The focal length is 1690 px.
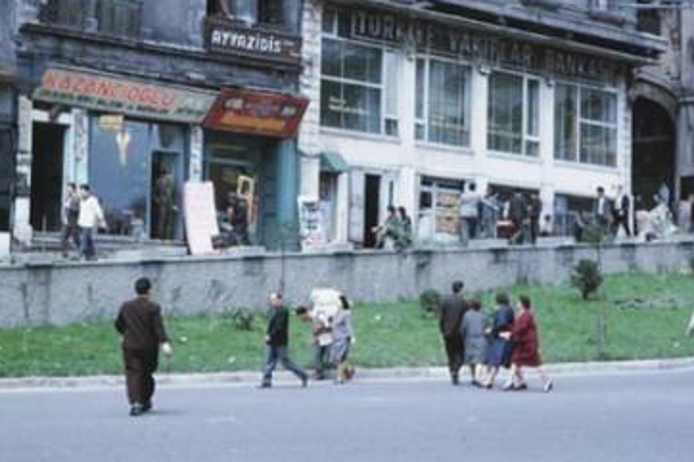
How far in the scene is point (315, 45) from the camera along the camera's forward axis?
38.2 meters

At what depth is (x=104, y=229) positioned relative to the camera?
32038 millimetres

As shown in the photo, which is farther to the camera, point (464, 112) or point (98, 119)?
point (464, 112)

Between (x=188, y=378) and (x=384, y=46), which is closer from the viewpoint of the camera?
(x=188, y=378)

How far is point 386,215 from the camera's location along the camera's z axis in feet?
125

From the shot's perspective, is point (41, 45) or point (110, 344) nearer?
point (110, 344)

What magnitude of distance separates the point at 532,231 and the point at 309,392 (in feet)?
53.8

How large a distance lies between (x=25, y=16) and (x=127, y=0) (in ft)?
8.43

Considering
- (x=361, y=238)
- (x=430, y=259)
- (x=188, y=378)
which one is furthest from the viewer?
(x=361, y=238)

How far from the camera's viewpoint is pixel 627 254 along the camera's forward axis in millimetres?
35081

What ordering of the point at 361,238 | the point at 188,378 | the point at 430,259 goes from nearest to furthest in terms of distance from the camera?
the point at 188,378 → the point at 430,259 → the point at 361,238

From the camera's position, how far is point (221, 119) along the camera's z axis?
36.5 metres

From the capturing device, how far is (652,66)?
43569 mm

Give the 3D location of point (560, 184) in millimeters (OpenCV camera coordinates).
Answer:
(5380, -1164, 42953)

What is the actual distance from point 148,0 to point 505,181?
10.9 metres

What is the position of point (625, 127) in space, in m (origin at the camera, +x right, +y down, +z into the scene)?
(7.32, -2.73, 44.83)

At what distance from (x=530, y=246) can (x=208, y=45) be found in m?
8.22

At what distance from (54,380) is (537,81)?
76.6 feet

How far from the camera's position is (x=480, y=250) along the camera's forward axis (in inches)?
1292

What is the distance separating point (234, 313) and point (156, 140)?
8326 mm

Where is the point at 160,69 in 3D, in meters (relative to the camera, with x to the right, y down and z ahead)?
(-3.92, -3.37, 35.32)

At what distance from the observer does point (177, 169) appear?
3554 cm

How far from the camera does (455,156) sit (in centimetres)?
4087
